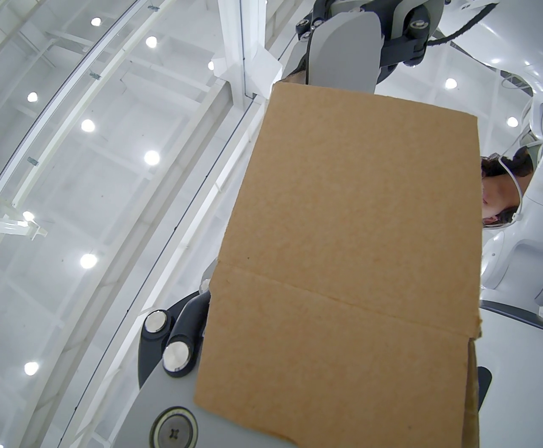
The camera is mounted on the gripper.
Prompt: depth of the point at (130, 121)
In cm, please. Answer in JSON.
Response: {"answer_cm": 355.5}

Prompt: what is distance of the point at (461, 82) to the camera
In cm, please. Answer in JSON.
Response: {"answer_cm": 300.5}

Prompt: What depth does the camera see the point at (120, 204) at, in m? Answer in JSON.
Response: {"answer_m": 3.414}

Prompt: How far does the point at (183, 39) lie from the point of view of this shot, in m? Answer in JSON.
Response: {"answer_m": 3.441}

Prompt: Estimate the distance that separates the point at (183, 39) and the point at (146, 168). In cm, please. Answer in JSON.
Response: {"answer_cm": 239.5}

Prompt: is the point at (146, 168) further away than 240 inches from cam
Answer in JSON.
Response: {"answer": false}

